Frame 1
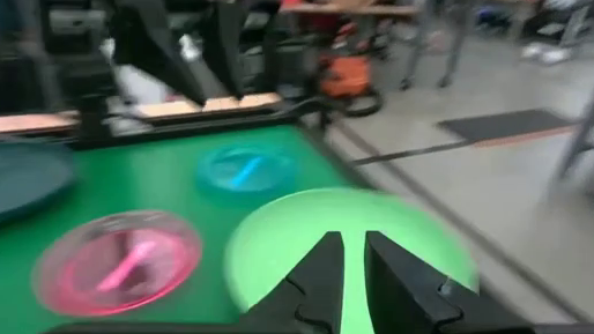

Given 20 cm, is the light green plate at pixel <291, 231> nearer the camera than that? No
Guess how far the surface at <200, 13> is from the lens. Close to 30 cm.
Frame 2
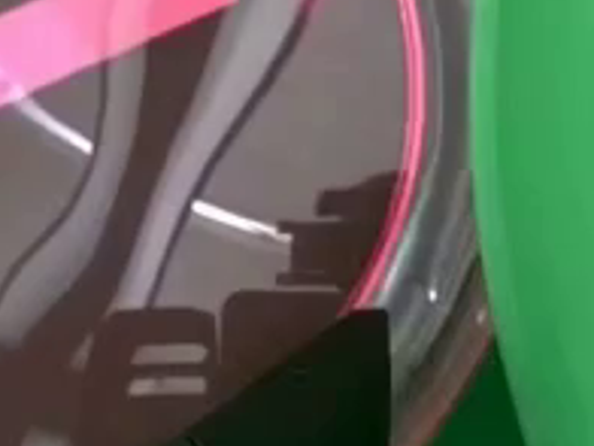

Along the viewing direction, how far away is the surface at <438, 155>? I'd say 14 cm.
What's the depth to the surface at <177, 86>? Somewhere near 14 cm.
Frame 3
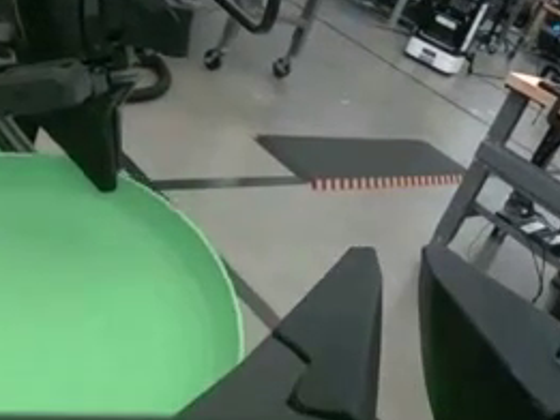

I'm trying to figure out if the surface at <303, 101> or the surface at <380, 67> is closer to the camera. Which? The surface at <303, 101>.
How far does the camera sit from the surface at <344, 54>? Its depth is about 524 cm.
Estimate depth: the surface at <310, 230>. 268 cm from the camera.
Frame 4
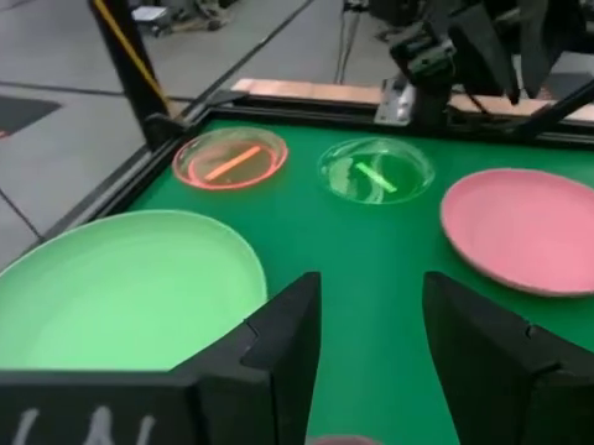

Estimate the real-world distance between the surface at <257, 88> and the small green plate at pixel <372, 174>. I'd say 36 cm.
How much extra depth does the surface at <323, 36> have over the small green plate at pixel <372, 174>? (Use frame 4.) About 309 cm.
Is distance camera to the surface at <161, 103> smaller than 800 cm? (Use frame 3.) Yes
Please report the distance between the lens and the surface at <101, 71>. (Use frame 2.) Roughly 14 cm from the viewpoint.
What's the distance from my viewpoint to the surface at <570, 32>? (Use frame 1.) About 477 cm.
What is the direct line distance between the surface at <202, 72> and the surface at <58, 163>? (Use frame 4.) Best guess: 131 cm.
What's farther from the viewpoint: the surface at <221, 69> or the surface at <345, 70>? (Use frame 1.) the surface at <345, 70>
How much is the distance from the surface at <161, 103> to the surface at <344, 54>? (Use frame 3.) About 240 cm, straight-line.
